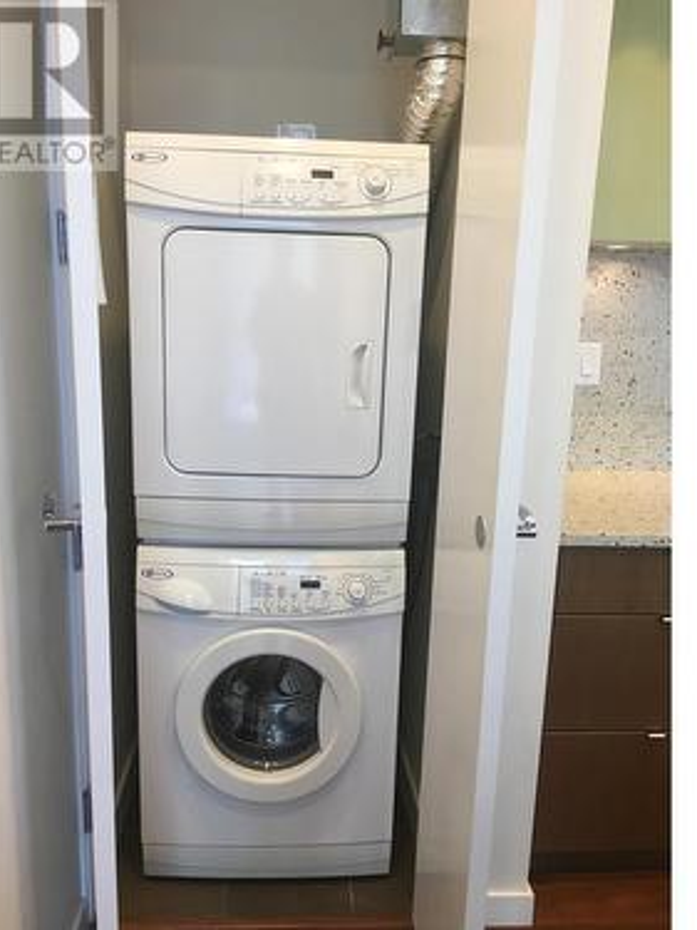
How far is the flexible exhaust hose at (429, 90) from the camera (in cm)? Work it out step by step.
Opposite edges: (451, 40), (422, 144)
Actual size ≈ 26.5 cm
Size in pixels = √((451 - 422)² + (144 - 40)²) = 108 px
Focal length ≈ 760 px
Depth = focal length · actual size / size in pixels = 760 · 26.5 / 108 = 186.5 cm
